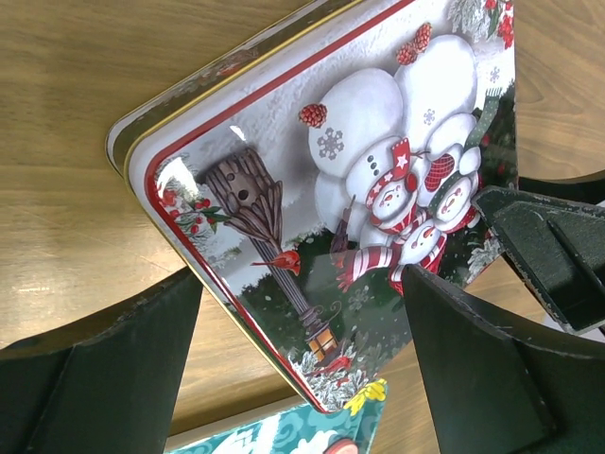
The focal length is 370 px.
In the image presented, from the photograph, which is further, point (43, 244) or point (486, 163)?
point (486, 163)

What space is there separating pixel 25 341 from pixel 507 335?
102 millimetres

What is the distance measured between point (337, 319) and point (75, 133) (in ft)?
0.426

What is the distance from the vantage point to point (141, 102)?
0.497ft

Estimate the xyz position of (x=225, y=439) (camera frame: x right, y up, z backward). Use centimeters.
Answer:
(-5.3, -14.3, -24.0)

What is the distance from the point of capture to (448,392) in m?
0.103

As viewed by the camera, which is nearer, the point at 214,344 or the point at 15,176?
the point at 15,176

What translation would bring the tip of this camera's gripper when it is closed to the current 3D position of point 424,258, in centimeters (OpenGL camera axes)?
(6.2, 0.0, -3.6)

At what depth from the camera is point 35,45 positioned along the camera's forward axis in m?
0.128

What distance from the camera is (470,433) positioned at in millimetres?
89

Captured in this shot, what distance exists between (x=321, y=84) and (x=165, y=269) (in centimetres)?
11.9

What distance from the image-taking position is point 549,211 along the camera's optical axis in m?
0.184

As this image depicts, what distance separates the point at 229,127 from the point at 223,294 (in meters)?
0.054

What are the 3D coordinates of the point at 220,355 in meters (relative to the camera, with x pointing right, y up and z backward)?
(-0.051, -0.079, -0.220)

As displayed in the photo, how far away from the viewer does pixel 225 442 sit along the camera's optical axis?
241 millimetres

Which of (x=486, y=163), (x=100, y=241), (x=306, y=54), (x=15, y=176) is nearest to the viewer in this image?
(x=306, y=54)

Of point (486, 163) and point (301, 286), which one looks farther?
point (486, 163)

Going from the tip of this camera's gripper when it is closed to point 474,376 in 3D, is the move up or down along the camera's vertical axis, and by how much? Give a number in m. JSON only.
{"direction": "down", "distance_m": 0.019}

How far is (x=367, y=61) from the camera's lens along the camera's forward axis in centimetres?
12.4

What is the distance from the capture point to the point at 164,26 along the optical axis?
148 mm

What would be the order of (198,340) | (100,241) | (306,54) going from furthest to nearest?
(198,340), (100,241), (306,54)

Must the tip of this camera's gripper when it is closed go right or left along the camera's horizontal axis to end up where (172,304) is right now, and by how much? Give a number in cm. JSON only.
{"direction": "left", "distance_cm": 4.1}

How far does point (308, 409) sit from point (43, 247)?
21.8cm

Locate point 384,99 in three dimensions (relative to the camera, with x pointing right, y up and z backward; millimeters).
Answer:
(28, 44, -132)

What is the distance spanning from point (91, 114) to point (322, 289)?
11.4 cm

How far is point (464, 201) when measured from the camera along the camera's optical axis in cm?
18.7

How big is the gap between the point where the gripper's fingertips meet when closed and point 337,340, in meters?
0.041
